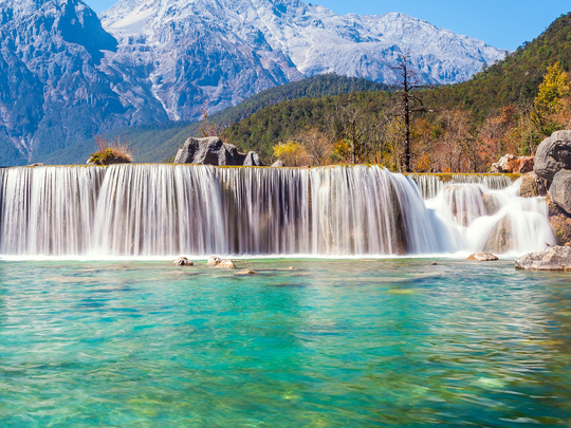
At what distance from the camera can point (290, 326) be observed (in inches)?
315

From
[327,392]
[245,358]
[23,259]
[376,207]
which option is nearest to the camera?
[327,392]

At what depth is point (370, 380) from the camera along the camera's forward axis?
536 cm

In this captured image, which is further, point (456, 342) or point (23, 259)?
point (23, 259)

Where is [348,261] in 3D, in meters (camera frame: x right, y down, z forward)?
(2.11, 1.69, 20.01)

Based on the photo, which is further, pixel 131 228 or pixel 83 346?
pixel 131 228

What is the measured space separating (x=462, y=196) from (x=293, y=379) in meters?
22.0

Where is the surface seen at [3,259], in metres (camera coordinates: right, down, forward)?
(-10.98, 1.77, 20.24)

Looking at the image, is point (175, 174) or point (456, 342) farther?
point (175, 174)

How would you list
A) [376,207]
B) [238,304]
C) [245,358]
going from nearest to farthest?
1. [245,358]
2. [238,304]
3. [376,207]

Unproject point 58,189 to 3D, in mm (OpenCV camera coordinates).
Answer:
(-9543, -1034, 22316)

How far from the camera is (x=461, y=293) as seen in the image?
11.6 metres

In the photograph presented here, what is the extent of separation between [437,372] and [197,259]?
50.2 feet

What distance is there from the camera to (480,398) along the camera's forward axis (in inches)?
192

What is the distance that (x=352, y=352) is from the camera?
6.49 metres

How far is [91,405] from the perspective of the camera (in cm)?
436

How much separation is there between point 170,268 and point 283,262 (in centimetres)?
464

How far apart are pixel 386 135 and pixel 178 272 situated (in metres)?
39.4

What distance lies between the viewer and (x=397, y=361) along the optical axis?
20.0 feet

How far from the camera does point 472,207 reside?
25927mm

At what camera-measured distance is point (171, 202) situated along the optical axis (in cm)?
2264

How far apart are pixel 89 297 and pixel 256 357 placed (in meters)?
5.55

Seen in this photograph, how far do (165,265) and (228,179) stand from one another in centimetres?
720
